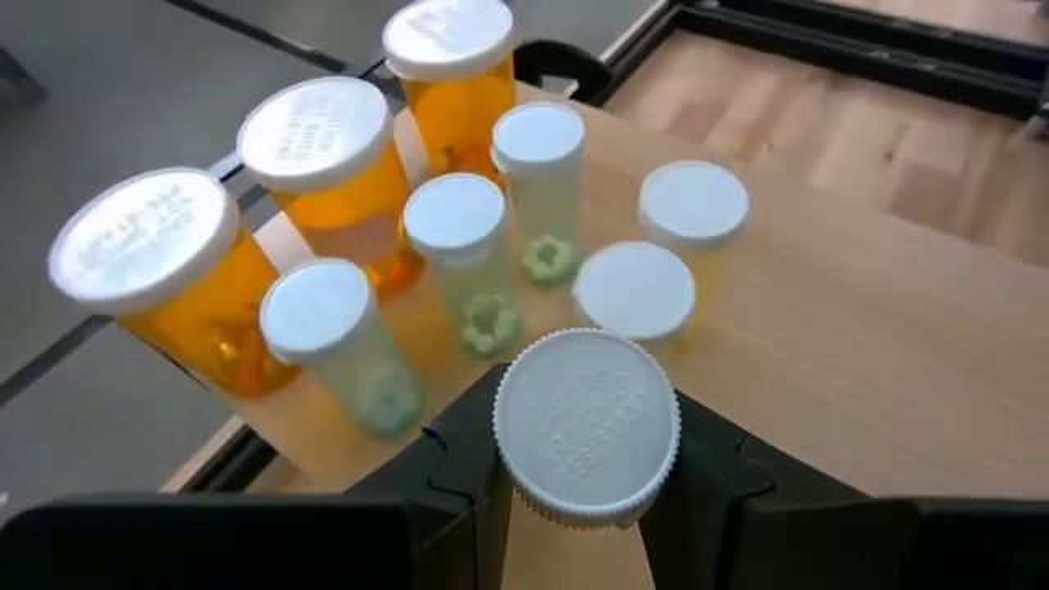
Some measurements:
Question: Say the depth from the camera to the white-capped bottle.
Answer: 7.5 cm

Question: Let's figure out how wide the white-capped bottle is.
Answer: 2.7 cm

